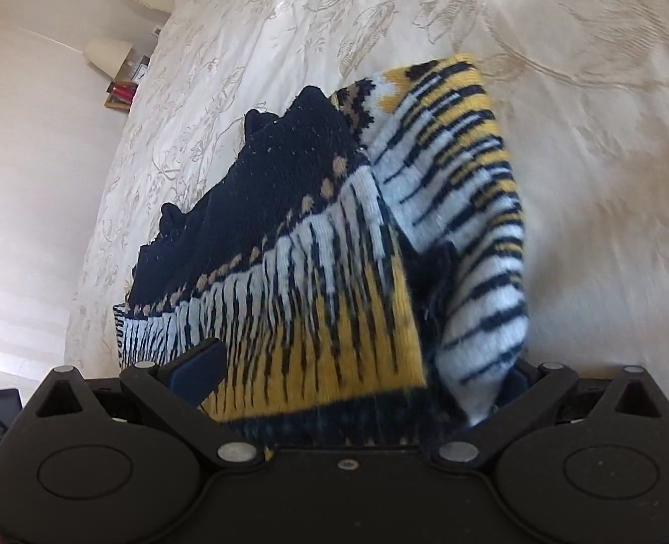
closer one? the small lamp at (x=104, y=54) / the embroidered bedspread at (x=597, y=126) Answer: The embroidered bedspread is nearer the lens.
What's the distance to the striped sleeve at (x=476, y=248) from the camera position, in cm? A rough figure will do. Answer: Close to 12 centimeters.
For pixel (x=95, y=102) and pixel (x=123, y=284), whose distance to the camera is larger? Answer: Pixel (x=95, y=102), it's more distant.
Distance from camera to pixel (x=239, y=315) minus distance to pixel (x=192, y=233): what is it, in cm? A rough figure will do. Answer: About -9 centimeters.
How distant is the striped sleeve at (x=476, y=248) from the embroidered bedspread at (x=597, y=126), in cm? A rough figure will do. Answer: Roughly 6 centimeters in a straight line.
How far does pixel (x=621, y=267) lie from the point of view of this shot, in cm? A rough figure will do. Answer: Pixel (x=621, y=267) sits about 8 centimeters away.
